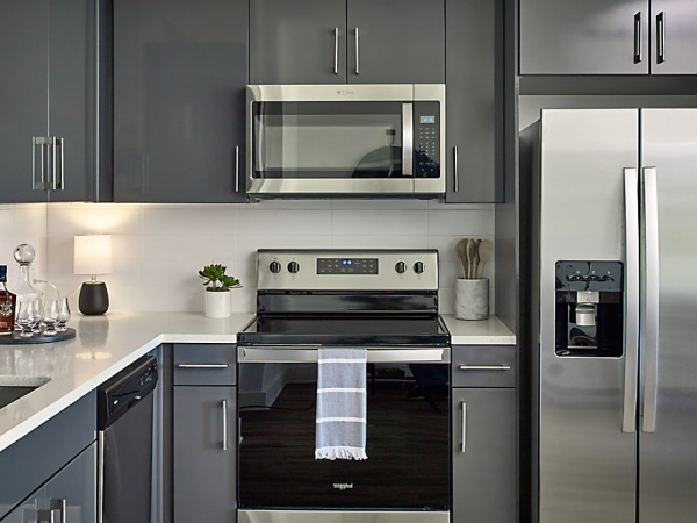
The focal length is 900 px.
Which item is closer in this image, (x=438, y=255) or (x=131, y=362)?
(x=131, y=362)

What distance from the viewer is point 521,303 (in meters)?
3.13

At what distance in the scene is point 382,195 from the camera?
330cm

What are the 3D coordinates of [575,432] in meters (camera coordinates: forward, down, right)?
(2.93, 0.56, 0.74)

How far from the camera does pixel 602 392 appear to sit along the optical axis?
9.55ft

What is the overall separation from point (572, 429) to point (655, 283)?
54 cm

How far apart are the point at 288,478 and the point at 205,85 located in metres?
1.45

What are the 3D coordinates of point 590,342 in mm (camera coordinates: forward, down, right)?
(2927, 262, 786)

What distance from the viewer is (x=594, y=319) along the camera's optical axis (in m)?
2.92

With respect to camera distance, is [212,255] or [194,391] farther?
[212,255]

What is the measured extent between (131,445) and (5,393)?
49 cm

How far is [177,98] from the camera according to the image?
3325 mm

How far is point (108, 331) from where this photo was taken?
3.12 m

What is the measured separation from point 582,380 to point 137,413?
4.63 ft

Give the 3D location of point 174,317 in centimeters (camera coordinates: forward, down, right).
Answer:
(353, 22, -69)

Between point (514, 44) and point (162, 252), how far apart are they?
64.1 inches

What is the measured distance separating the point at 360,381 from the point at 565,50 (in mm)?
1348

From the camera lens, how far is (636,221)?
2.85 meters

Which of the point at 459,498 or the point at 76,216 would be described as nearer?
the point at 459,498

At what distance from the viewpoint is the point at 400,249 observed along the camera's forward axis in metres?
3.65

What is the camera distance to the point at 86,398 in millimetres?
2155
